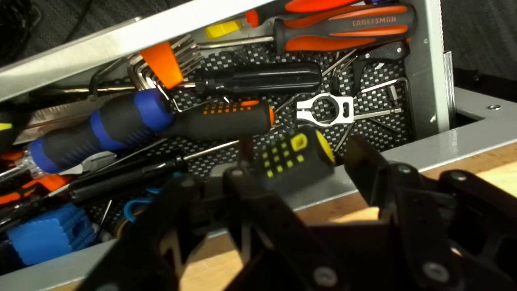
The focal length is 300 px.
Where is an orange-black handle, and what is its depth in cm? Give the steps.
Position in the image: (230, 117)
Edge pixels: (169, 126), (273, 117)
Size in pixels = sqrt((273 - 169)^2 + (126 - 117)^2) = 104 px
Actual size ≈ 10.0 cm
Depth = focal length * actual size / size in pixels = 300 * 10.0 / 104 = 28.8 cm
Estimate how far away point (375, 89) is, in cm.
31.1
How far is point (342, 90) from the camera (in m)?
0.309
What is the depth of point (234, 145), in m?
0.315
